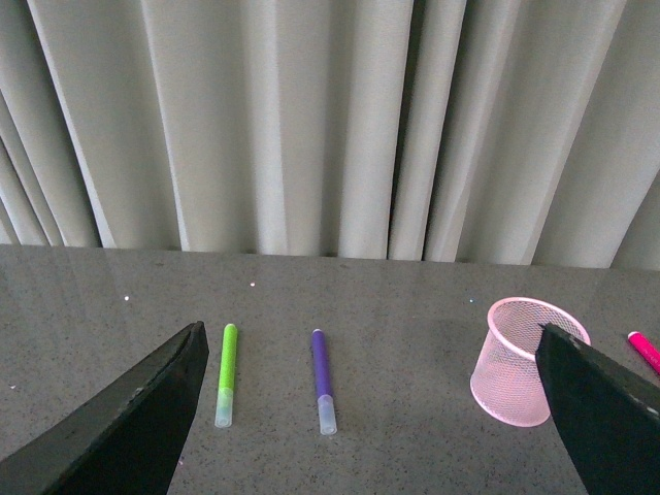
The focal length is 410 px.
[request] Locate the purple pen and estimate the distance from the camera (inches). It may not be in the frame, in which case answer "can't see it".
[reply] (323, 382), 17 inches
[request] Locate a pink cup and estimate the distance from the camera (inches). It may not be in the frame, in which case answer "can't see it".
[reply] (521, 361), 14 inches
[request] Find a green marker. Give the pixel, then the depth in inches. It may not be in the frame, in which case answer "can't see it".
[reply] (225, 374), 17 inches
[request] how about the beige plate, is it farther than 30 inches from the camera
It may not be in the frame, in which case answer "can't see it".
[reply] can't see it
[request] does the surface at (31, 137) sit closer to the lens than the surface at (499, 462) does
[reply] no
